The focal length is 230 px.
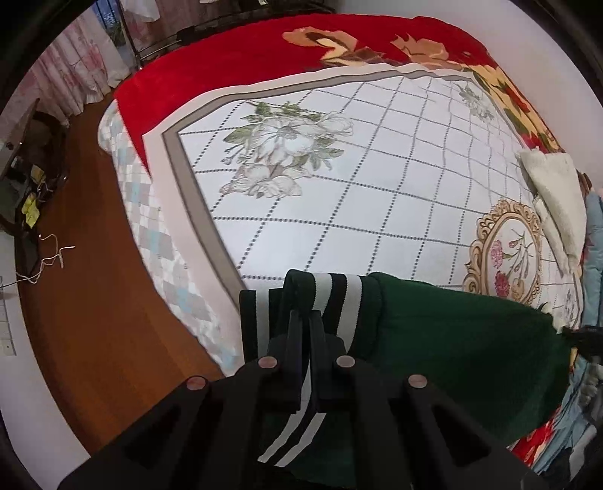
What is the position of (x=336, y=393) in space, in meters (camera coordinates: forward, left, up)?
(0.063, -0.011, -0.045)

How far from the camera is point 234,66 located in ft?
0.81

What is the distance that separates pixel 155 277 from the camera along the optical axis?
24.1 cm

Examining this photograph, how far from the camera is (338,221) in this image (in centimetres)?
22.9

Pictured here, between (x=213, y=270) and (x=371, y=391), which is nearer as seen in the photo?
(x=371, y=391)

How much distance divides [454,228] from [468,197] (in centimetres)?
7.3

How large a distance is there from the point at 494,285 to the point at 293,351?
0.34 meters

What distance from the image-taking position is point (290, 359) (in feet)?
0.25

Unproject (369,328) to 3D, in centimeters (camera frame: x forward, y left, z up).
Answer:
(12.7, -4.0, -4.4)

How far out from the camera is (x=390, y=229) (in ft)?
0.79

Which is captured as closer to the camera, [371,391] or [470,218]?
[371,391]

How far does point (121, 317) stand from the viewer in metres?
0.60

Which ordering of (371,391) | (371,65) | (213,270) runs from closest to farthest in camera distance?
(371,391) → (213,270) → (371,65)

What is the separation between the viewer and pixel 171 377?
59.0cm

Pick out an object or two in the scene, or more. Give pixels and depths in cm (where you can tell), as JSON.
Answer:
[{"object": "red blanket", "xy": [226, 64], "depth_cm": 24.6}, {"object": "quilted floral bedspread", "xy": [377, 181], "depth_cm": 25.0}, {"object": "striped ribbed hem", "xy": [332, 294], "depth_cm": 12.5}, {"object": "loose cord", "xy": [49, 260]}, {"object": "wooden floor", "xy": [94, 302]}, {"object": "fluffy white blanket", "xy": [554, 196]}]

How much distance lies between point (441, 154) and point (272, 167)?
262mm

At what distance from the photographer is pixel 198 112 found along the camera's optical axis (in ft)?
0.75

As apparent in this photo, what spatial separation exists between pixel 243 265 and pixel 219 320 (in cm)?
6.2
